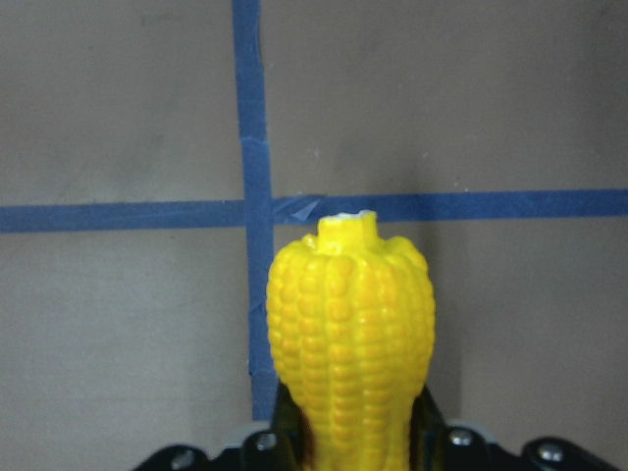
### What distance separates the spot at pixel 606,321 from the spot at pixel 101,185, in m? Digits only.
0.196

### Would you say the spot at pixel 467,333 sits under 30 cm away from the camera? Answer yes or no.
Yes.

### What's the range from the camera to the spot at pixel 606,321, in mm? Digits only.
172

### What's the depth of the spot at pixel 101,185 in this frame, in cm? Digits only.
16.8

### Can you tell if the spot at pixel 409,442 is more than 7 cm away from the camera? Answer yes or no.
Yes.

